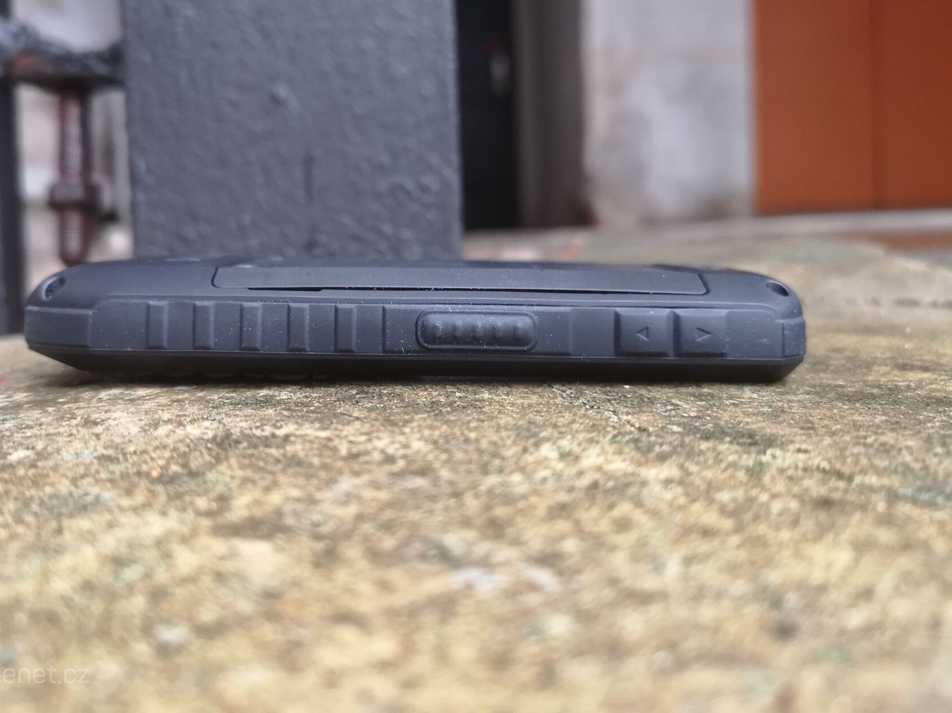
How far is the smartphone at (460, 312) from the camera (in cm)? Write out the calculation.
Edge pixels: (23, 312), (804, 322)
Real span across the line of sight ≈ 16.0 cm
Apparent span = √((804 − 23)² + (322 − 312)²) = 781 px
Focal length ≈ 850 px
Distance = focal length × real span ÷ apparent span = 850 × 16.0 ÷ 781 = 17.4 cm
